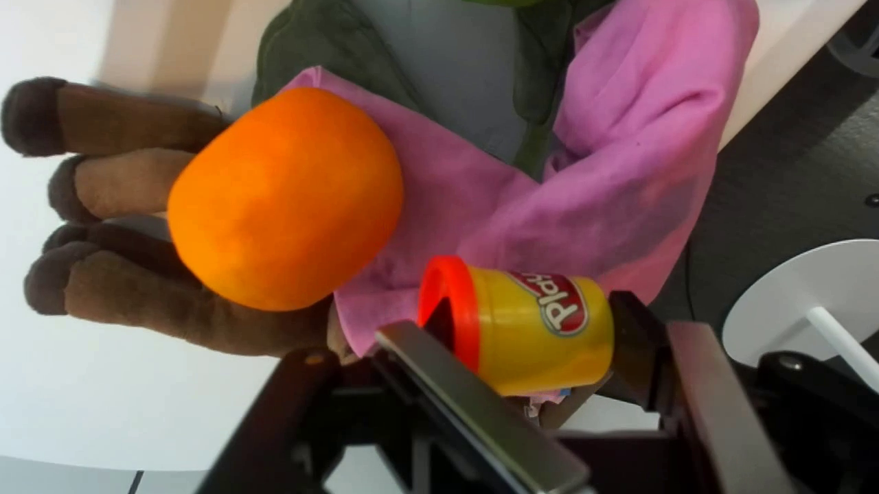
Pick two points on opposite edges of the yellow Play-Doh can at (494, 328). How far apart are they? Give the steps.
Physical span ≈ 6.0 cm
Edges: (418, 316), (613, 349)
Apparent span = √((613 - 418)² + (349 - 316)²) = 198 px
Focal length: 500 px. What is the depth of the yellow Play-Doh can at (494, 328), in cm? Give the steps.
Distance = focal length × physical span / apparent span = 500 × 6.0 / 198 = 15.2 cm
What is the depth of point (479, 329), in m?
0.136
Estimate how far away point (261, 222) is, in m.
0.139
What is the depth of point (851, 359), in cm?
153.2
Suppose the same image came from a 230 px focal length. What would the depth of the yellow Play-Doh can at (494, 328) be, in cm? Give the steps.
Distance = focal length × physical span / apparent span = 230 × 6.0 / 198 = 7.0 cm
